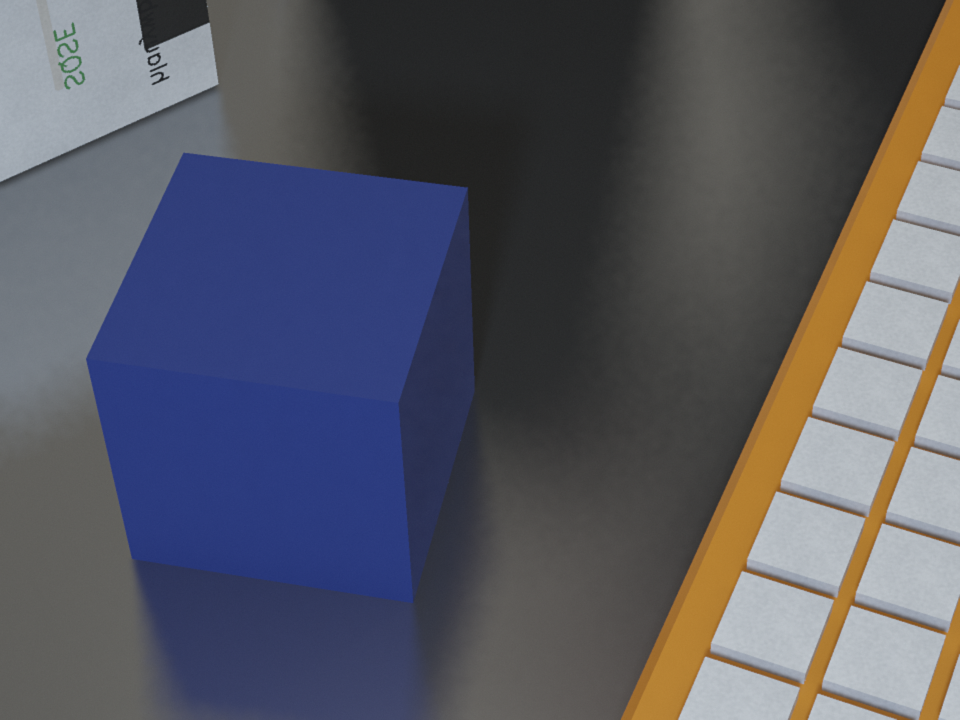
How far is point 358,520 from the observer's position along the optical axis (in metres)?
0.352

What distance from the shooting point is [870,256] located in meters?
0.405

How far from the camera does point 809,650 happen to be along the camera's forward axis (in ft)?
1.104

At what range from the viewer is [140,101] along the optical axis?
1.499 feet

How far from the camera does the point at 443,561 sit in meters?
0.372

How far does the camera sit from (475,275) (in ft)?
1.391

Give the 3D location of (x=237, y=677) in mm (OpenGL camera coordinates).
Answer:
(-42, -55, -356)

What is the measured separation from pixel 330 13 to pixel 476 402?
13.0 cm

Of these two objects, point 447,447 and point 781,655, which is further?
point 447,447

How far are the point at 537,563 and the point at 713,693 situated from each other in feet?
0.169

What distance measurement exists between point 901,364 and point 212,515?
0.428 ft

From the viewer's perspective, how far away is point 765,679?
333mm

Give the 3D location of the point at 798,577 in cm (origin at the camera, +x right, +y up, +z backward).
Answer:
(5.4, -3.7, -34.8)

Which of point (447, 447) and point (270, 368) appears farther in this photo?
point (447, 447)

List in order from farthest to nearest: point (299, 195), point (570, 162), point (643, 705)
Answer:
point (570, 162) > point (299, 195) > point (643, 705)

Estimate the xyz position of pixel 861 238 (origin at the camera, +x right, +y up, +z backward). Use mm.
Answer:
(76, 24, -409)

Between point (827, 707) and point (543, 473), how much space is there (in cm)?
8.0

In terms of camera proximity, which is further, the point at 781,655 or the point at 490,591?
the point at 490,591

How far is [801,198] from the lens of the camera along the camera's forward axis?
438 millimetres

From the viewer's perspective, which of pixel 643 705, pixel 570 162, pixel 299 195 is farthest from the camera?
pixel 570 162

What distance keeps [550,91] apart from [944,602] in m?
0.170

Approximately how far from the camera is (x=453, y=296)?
1.195 ft
